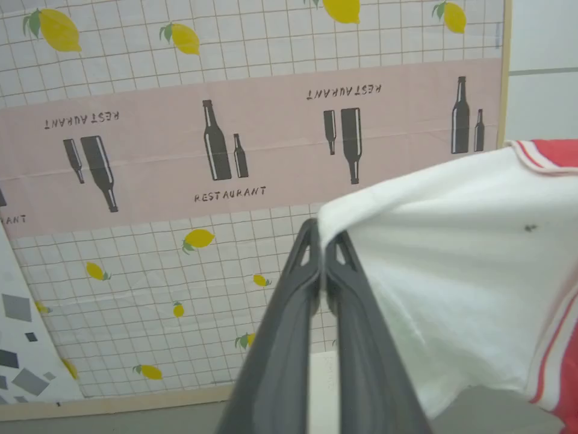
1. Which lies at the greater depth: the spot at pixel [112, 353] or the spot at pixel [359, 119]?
The spot at pixel [112, 353].
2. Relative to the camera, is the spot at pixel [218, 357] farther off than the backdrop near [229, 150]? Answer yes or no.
Yes.
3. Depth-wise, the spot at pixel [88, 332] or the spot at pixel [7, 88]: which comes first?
The spot at pixel [7, 88].
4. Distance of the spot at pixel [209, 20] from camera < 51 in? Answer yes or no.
Yes.
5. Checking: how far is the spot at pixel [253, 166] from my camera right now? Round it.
28 in.
